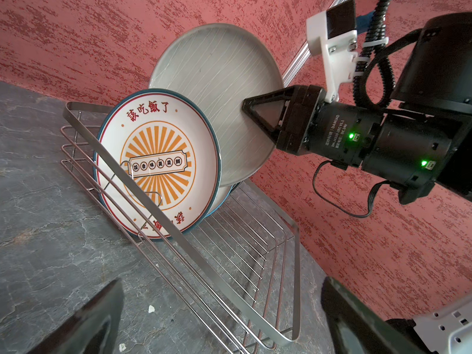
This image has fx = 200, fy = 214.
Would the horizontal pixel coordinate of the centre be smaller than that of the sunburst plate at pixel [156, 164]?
no
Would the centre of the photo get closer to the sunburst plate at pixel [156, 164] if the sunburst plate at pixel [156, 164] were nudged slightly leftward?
no
